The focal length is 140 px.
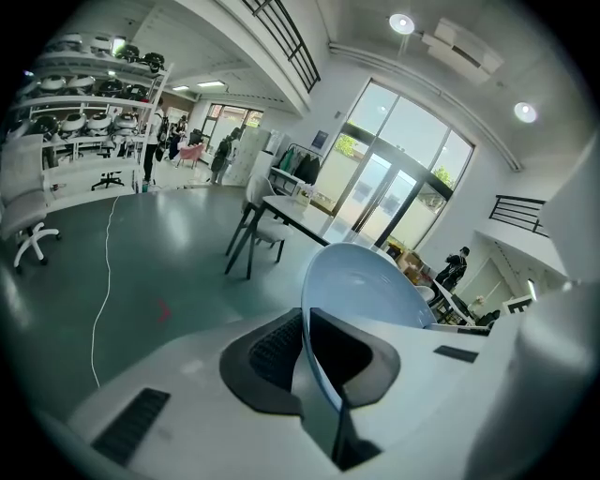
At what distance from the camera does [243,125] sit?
3.87 m

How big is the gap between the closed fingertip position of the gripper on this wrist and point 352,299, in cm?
8.0

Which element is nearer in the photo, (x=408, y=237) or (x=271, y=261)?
(x=271, y=261)

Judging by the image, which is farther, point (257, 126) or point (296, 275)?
point (257, 126)

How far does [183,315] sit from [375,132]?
15.932ft

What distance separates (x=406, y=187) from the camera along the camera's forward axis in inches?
124.36

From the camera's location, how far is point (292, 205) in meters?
1.05

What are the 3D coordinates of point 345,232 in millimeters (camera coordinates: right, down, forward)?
(346, -57, 1116)

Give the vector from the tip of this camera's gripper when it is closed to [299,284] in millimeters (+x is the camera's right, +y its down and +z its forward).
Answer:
(-40, 405, 1308)

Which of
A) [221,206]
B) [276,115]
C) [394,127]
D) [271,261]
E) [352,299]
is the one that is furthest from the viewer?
[276,115]

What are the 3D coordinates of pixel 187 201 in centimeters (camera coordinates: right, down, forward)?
(-168.9, -57.1, 170.0)

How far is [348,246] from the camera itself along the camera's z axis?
18.5 centimetres

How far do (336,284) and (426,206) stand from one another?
179.03 inches

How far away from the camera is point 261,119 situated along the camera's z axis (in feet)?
11.27

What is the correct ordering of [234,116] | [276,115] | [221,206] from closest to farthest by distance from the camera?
[221,206]
[276,115]
[234,116]

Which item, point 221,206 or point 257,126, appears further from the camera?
point 257,126

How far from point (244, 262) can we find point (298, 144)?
344.5 centimetres

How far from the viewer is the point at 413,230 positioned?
336.8cm

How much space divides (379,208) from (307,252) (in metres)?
2.72

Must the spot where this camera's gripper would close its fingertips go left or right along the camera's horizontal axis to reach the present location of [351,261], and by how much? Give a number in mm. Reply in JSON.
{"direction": "right", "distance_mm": 59}

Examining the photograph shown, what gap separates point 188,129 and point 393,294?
7910mm

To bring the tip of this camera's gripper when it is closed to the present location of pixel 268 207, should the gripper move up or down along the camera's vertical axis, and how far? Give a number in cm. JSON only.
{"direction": "up", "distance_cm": 26.6}

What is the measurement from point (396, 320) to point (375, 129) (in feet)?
14.79

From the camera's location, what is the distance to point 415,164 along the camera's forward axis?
286.7 cm

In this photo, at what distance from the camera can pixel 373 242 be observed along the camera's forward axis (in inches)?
150.08

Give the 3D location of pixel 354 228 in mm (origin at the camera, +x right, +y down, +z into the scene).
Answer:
(1482, -334, 3879)

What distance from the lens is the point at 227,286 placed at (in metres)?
1.01
